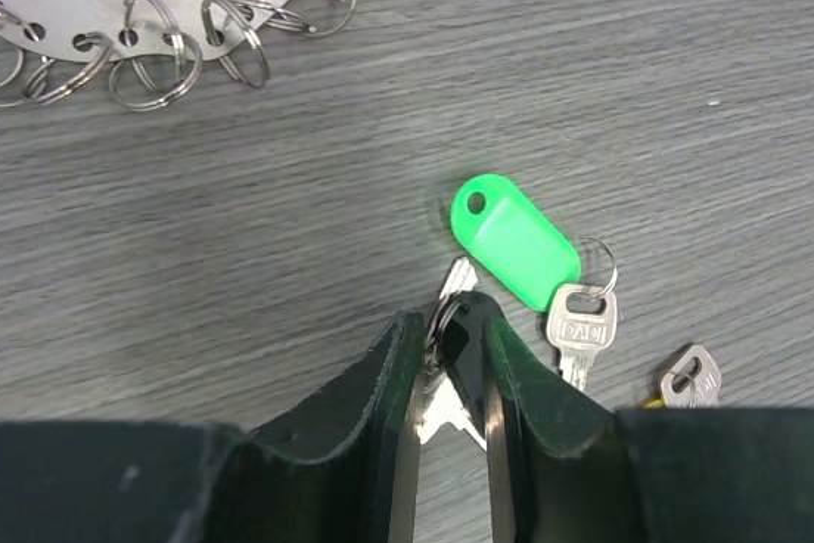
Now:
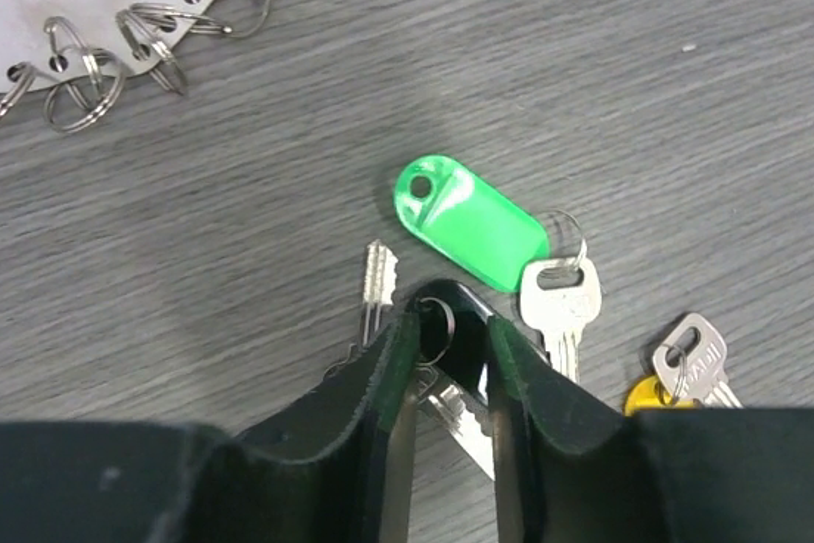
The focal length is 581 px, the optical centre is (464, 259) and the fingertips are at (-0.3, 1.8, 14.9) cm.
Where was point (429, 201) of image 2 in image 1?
[482, 217]
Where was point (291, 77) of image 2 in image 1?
[358, 82]
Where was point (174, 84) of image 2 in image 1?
[243, 74]
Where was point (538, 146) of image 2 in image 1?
[579, 177]
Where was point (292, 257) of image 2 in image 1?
[341, 259]
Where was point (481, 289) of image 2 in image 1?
[516, 307]
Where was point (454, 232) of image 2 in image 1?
[499, 249]
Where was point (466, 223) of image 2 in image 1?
[510, 242]
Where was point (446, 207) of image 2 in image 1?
[495, 224]
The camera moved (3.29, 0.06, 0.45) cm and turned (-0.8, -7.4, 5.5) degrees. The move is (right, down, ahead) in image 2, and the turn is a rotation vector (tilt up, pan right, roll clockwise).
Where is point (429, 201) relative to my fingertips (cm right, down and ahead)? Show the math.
In image 1: (482, 217)
Lens distortion: small
With the camera's turn undone = (482, 217) rotated by (0.8, 7.4, -5.5) degrees = (553, 203)
Disparity in x = 553 - 429 = 124 px
Pixels from centre = 553 - 464 = 89 px
Depth = (focal length * move right - pixels from centre * move ahead) / disparity = (581 * 3.29 - 89 * 0.45) / 124 = (1911.49 - 40.05) / 124 = 1871.44 / 124 = 15.1 cm
Right of the camera = (x - centre x) * depth / focal length = (429 - 464) * 15.1 / 581 = -0.9 cm
Down from the camera = (y - centre y) * depth / focal length = (201 - 259) * 15.1 / 581 = -1.5 cm
Offset = (right, down, depth) - fingertips = (-0.9, -1.5, 15.1) - (-0.3, 1.8, 14.9) = (-0.6, -3.3, 0.2) cm
Between the fingers? no
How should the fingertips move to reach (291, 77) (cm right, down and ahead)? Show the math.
In image 1: (358, 82)
Lens distortion: small
With the camera's turn undone = (358, 82) rotated by (0.8, 7.4, -5.5) degrees = (417, 83)
Disparity in x = 417 - 291 = 126 px
Pixels from centre = 417 - 464 = -47 px
Depth = (focal length * move right - pixels from centre * move ahead) / disparity = (581 * 3.29 - (-47) * 0.45) / 126 = (1911.49 - (-21.15)) / 126 = 1932.64 / 126 = 15.3 cm
Right of the camera = (x - centre x) * depth / focal length = (291 - 464) * 15.3 / 581 = -4.6 cm
Down from the camera = (y - centre y) * depth / focal length = (77 - 259) * 15.3 / 581 = -4.8 cm
Offset = (right, down, depth) - fingertips = (-4.6, -4.8, 15.3) - (-0.3, 1.8, 14.9) = (-4.3, -6.6, 0.4) cm
Between the fingers? no
